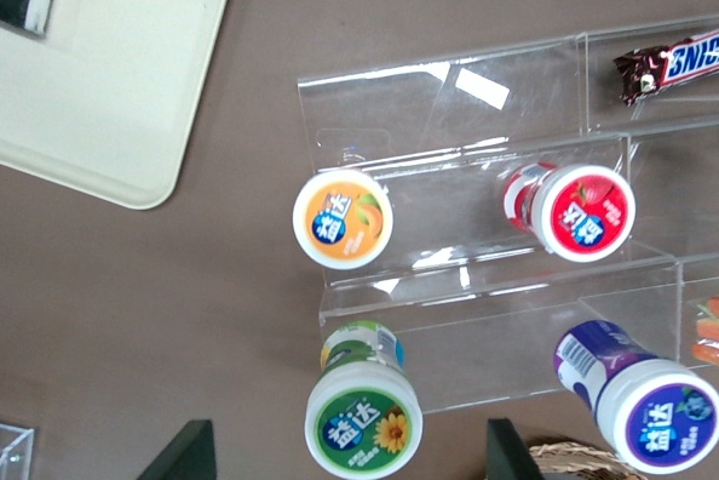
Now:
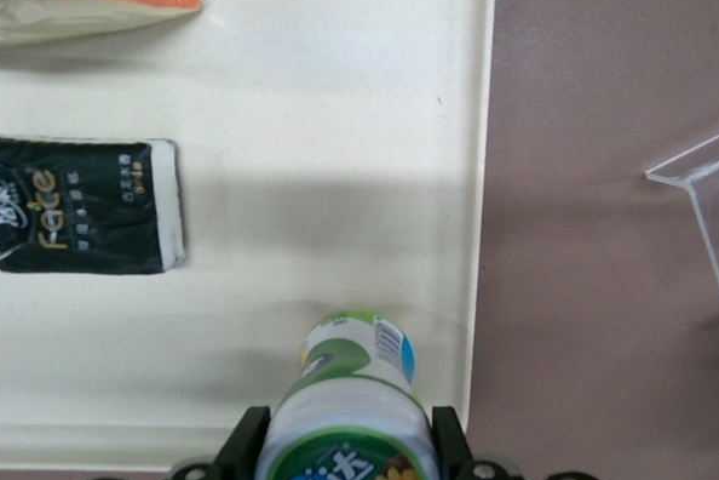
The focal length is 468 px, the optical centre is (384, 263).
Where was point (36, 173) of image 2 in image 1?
out of view
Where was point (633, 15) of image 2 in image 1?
[308, 2]
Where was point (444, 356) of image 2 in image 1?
[173, 147]
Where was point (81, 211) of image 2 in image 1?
out of view
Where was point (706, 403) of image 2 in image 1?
hidden
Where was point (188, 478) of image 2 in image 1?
on the gripper
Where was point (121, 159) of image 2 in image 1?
out of view
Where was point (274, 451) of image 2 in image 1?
moved
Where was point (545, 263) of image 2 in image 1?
[241, 114]
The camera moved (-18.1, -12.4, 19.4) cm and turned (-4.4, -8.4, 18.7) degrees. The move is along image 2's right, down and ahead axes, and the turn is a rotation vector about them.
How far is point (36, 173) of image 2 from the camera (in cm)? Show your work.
In image 1: out of view, so can't triangulate
Depth by eye ≈ 17.8 cm
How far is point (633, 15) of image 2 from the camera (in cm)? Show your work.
In image 1: (308, 2)
Lens distortion: small
With the camera's turn undone = (308, 2) rotated by (4.4, 8.4, -18.7) degrees = (288, -11)
Parallax in x = 288 − 633 = -345 px
Pixels from centre = 288 − 384 = -96 px
Depth = (focal length × move right − pixels from centre × move ahead) ÷ parallax = (468 × (-18.1) − (-96) × 19.4) ÷ (-345) = (-8470.8 − (-1862.4)) ÷ (-345) = -6608.4 ÷ (-345) = 19.2 cm
